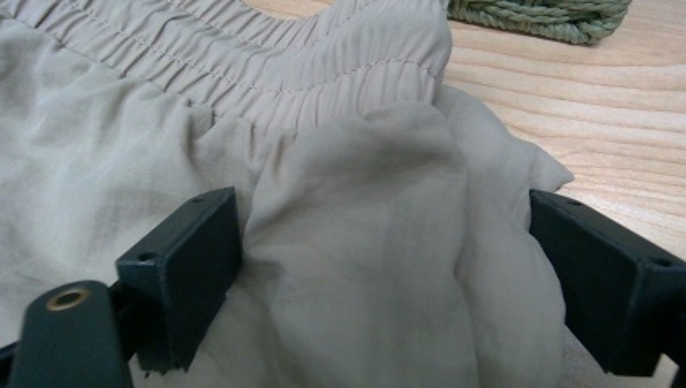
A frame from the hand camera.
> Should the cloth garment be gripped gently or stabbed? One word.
Gently
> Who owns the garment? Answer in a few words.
Can't tell from the photo.
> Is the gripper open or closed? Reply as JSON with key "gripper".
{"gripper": "open"}
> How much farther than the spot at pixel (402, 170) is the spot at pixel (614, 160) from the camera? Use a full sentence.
Compared with the spot at pixel (402, 170), the spot at pixel (614, 160) is farther from the lens by 0.034 meters.
